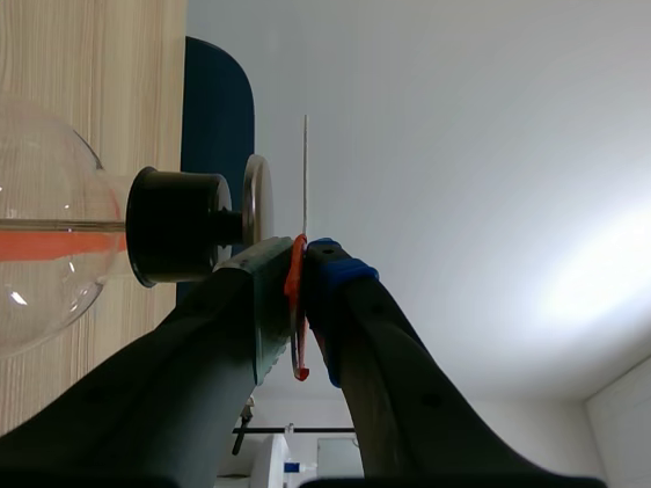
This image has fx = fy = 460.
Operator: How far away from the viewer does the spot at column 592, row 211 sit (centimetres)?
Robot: Approximately 128.4 cm.
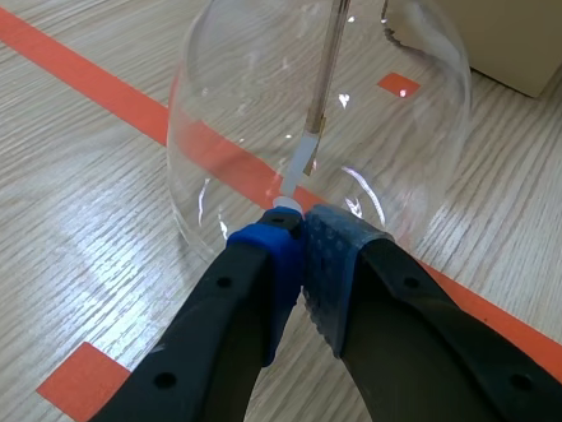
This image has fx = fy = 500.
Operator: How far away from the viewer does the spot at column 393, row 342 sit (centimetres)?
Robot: Approximately 8.7 cm.
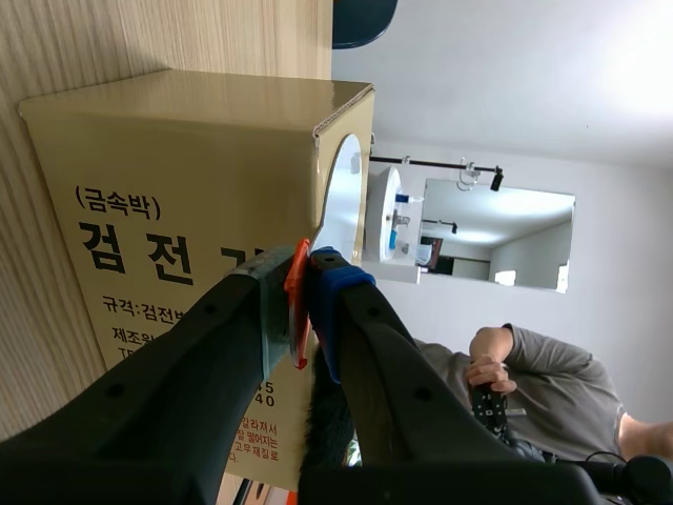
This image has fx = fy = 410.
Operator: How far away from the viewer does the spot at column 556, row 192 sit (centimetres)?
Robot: Approximately 238.7 cm.
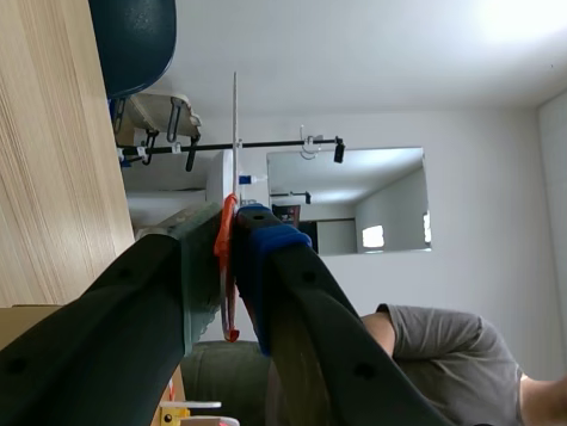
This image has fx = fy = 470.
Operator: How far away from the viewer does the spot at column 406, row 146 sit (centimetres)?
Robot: Approximately 257.9 cm.
